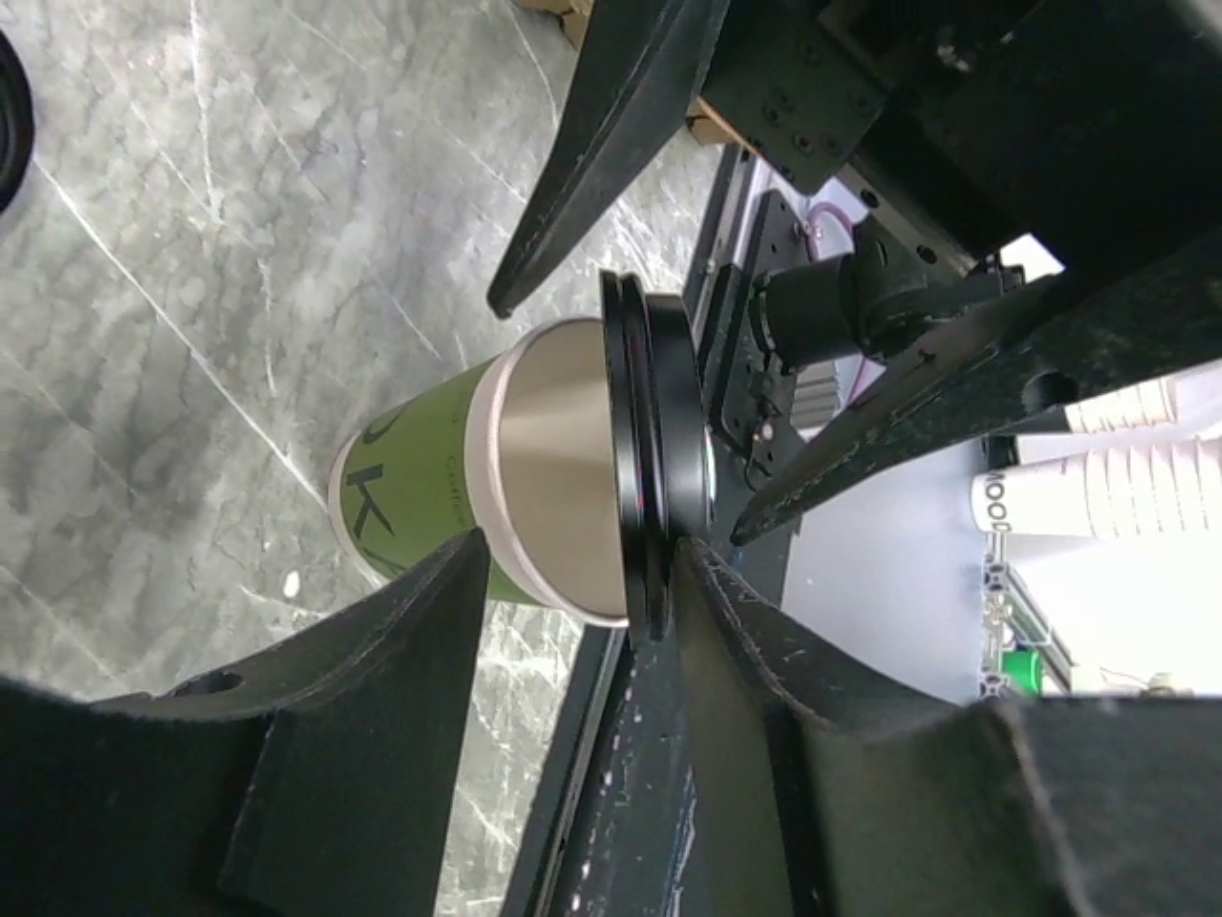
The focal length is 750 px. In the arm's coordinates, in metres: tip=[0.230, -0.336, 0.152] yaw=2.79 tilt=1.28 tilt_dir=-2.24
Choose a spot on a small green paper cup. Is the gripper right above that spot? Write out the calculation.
Small green paper cup: at (503, 449)
Where the gripper would land: (578, 552)
Gap right in the image ≈ 0.001 m
Gap up in the image ≈ 0.027 m
Image right, in the arm's axes = (cos(yaw), sin(yaw)) = (cos(2.79), sin(2.79)) = (-0.939, 0.344)
Image up, in the arm's axes = (-sin(yaw), cos(yaw)) = (-0.344, -0.939)
Move = gap right × image right + gap up × image up = 0.001 × (-0.939, 0.344) + 0.027 × (-0.344, -0.939) = (-0.010, -0.025) m
New position = tip + move = (0.230, -0.336) + (-0.010, -0.025) = (0.220, -0.361) m
Length of the move = √((-0.010)² + (-0.025)²) = 0.027 m
Lined up (within 0.02 m)? 0.027 ≥ 0.02, so no
